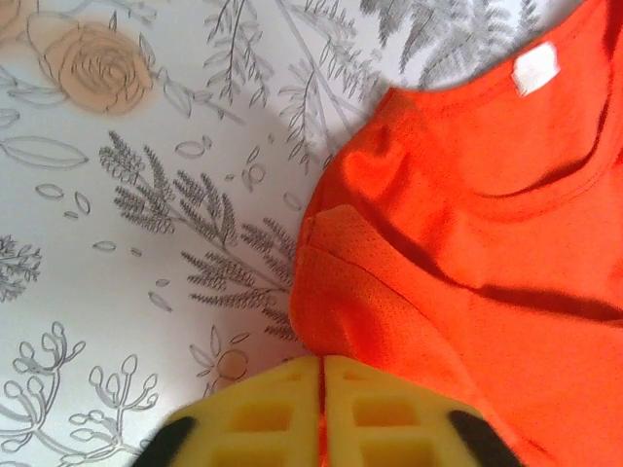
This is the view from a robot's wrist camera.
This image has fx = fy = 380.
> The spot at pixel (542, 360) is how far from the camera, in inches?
7.2 in
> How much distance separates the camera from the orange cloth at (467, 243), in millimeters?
165 mm
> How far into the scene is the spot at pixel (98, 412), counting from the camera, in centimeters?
11.5 cm
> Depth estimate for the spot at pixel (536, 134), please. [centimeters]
18.9 cm
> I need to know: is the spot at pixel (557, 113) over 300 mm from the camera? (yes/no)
No
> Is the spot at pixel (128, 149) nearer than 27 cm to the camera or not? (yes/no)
Yes
